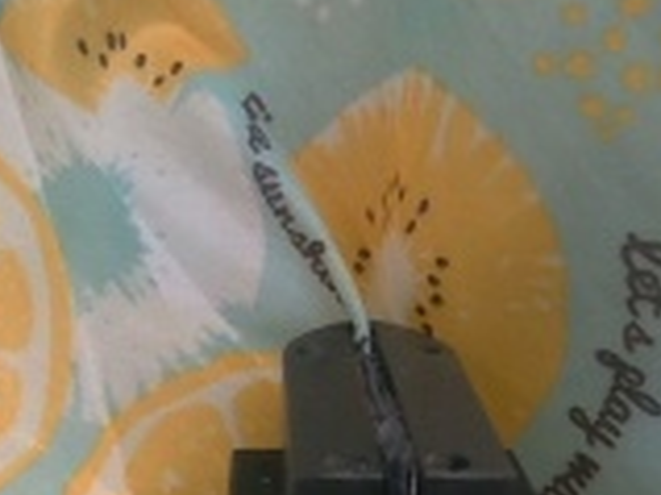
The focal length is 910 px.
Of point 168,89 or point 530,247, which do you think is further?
point 168,89

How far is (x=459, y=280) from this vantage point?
0.116 m

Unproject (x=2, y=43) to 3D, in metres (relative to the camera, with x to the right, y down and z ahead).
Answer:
(-0.051, -0.031, 0.141)

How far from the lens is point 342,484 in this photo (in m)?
0.078

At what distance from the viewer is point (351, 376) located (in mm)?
101

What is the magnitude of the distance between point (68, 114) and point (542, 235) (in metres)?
0.074

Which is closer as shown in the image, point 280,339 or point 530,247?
point 530,247

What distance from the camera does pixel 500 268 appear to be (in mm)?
111

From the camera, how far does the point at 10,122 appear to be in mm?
142

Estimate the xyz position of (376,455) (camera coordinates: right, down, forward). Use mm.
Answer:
(4, 19, 82)

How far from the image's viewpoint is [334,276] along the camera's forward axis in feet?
0.412

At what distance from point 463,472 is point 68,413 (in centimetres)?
7.5

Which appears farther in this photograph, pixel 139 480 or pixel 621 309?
pixel 139 480

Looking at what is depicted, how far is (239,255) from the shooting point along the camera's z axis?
0.424ft

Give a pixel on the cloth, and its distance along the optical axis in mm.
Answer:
(31, 268), 139 mm

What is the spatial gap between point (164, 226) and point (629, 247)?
66 mm

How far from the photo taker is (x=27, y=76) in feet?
0.460
